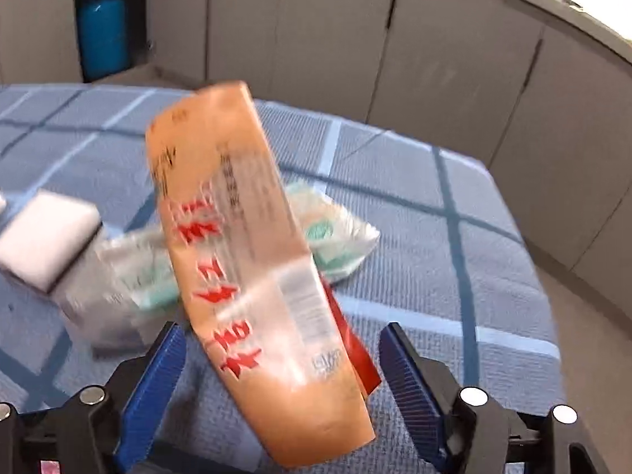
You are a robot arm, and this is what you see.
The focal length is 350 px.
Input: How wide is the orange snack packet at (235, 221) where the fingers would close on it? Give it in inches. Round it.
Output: 2
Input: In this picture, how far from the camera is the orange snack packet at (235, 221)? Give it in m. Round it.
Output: 0.12
